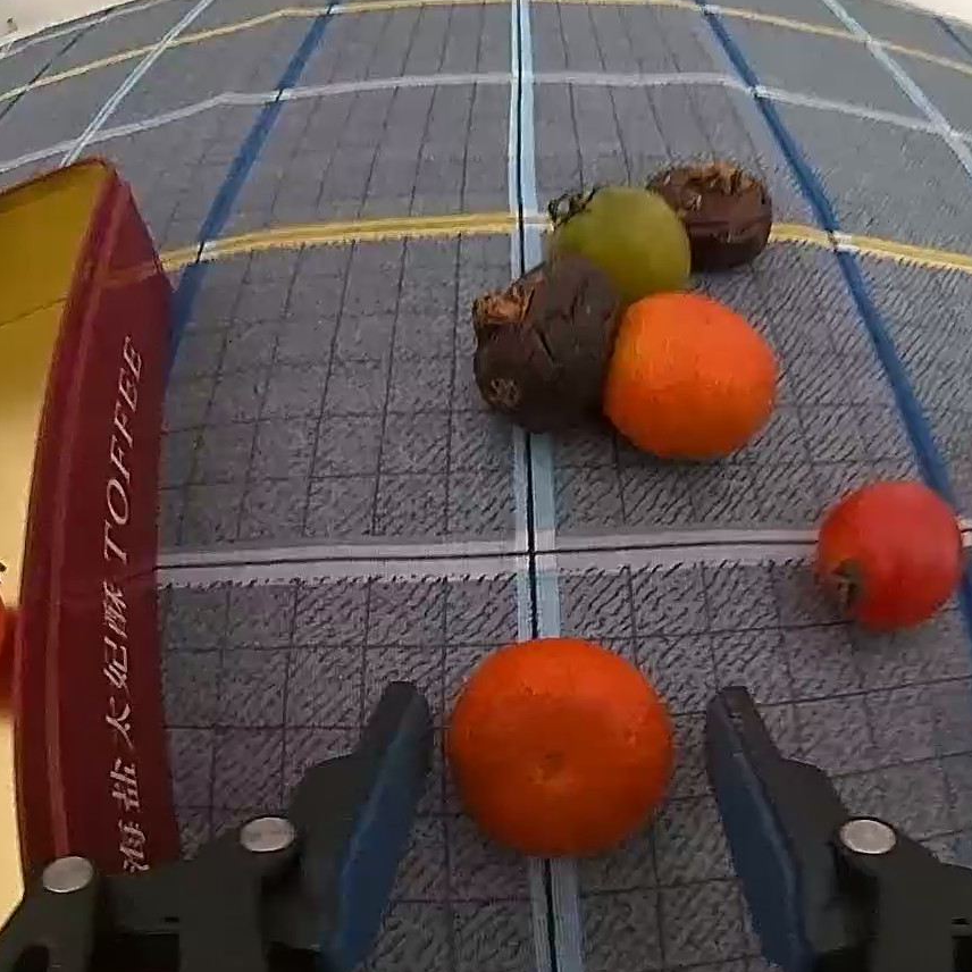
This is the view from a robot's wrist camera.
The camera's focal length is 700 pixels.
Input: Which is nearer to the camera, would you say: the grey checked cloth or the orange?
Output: The orange
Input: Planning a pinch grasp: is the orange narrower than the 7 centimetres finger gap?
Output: Yes
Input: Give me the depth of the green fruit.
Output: 15.6 centimetres
